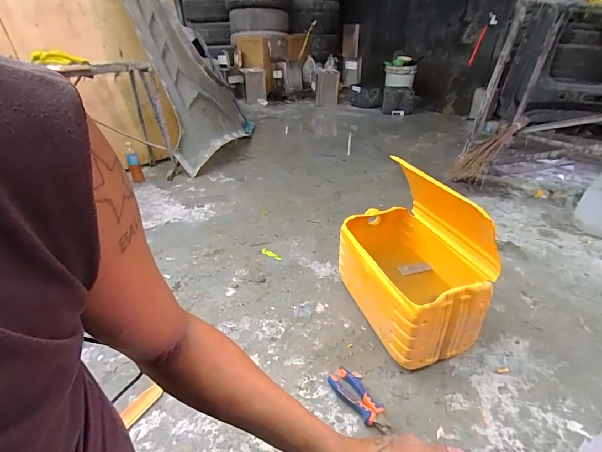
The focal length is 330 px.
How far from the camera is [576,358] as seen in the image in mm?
836

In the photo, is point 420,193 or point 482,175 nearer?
point 420,193

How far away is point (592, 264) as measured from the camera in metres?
1.18

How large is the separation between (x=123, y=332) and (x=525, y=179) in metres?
2.07

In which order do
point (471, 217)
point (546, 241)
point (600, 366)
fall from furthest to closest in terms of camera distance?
point (546, 241) → point (600, 366) → point (471, 217)

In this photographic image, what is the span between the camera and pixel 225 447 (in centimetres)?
67.9

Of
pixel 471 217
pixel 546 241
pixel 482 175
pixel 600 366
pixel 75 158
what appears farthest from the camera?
pixel 482 175

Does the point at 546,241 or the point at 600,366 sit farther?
the point at 546,241

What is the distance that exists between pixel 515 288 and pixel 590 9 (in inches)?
44.41

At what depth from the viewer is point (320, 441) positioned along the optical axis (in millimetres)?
359

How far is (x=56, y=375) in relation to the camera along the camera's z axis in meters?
0.17

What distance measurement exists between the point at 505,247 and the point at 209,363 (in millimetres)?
1264

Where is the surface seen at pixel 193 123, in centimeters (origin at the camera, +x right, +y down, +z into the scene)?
(-59.1, -56.1, 179.8)

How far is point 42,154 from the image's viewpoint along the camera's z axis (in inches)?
6.00

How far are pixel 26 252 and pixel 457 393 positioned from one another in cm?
87.7

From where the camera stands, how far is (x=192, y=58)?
180.9 centimetres

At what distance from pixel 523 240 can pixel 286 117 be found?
6.783 ft

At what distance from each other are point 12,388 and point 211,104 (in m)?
1.95

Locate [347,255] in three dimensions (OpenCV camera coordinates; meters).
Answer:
(0.138, 0.085, 0.968)

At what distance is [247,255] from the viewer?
1.23m

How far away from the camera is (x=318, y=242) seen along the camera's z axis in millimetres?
1299

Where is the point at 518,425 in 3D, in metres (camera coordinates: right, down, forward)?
(0.469, 0.430, 0.709)

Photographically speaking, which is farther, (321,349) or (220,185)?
(220,185)
